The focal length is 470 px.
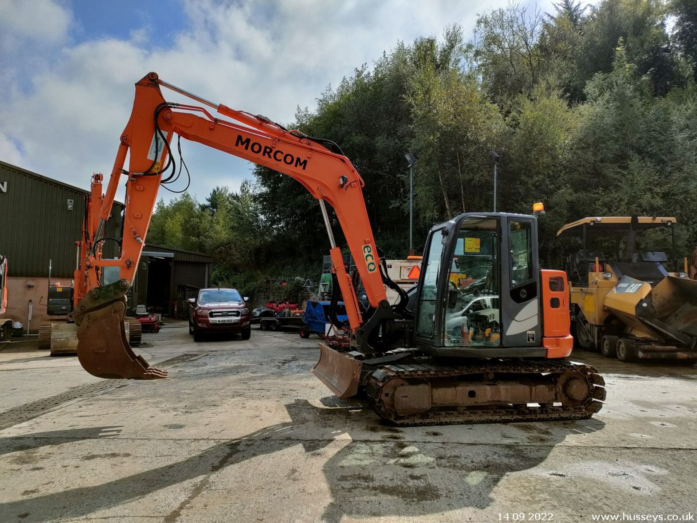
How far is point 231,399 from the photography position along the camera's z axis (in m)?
6.38

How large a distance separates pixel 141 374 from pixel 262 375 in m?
3.55

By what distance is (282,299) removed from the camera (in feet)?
86.4

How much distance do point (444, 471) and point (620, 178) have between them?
15873mm

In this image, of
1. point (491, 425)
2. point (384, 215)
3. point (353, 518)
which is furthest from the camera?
point (384, 215)

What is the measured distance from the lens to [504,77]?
76.5 ft

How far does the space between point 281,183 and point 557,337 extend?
24210mm

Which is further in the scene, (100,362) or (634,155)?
(634,155)

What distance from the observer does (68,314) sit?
45.1 ft

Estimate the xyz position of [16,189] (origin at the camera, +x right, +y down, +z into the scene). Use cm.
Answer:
(-1196, -260, 1683)

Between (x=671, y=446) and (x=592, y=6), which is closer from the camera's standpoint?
(x=671, y=446)

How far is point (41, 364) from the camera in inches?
383

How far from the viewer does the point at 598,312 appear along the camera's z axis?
35.2ft

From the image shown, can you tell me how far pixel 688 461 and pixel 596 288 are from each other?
7.19 meters

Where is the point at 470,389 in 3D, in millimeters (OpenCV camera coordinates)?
(1388, 1450, 5305)

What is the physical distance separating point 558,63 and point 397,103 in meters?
8.25

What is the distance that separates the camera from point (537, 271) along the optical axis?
5473mm

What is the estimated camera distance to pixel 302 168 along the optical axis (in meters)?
5.97

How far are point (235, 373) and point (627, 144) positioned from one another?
15973 mm

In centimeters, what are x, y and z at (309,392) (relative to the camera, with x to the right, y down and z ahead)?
(-57, 192, 686)

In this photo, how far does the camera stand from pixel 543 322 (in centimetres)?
552

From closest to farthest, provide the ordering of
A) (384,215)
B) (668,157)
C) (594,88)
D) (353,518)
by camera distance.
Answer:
1. (353,518)
2. (668,157)
3. (594,88)
4. (384,215)
